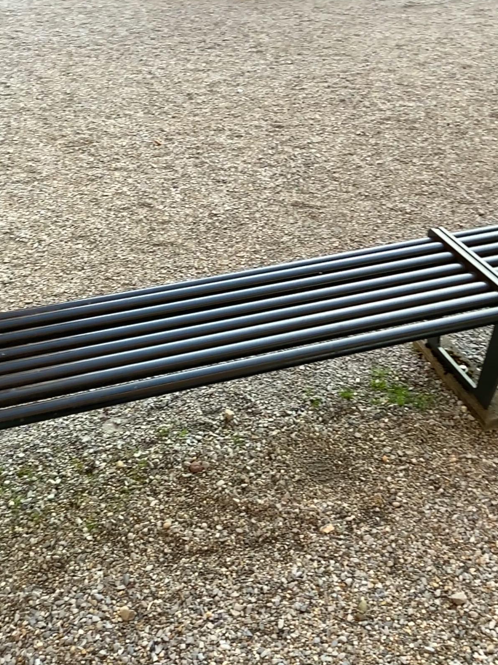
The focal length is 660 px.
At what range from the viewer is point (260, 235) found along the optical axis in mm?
3396

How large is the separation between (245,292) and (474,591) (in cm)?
104

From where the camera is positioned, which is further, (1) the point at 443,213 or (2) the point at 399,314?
(1) the point at 443,213

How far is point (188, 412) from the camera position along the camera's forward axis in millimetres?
2292

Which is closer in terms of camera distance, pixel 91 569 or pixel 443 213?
pixel 91 569

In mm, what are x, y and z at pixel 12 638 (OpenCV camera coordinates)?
(-575, 743, 1653)

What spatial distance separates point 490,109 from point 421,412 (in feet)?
11.4

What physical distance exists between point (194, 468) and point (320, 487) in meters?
0.39

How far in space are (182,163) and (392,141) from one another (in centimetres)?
143

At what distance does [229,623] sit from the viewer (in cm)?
165

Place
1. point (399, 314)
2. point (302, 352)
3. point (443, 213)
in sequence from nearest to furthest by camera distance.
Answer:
point (302, 352), point (399, 314), point (443, 213)

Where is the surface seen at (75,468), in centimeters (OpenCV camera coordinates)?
(-55, 43, 211)

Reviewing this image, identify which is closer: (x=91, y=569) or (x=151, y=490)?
(x=91, y=569)

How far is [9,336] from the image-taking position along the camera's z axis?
1910 mm

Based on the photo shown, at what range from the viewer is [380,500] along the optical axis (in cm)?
195

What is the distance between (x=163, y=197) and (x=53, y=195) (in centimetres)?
67

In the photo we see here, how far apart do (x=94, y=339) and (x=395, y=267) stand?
39.0 inches

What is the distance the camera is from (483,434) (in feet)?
7.12

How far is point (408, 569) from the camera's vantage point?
5.75ft

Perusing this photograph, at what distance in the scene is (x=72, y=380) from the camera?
5.57ft

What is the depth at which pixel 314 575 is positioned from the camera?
1.75m

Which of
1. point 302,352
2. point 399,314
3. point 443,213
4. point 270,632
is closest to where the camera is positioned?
point 270,632

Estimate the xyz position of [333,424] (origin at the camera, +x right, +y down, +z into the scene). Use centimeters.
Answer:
(28, 31, 223)
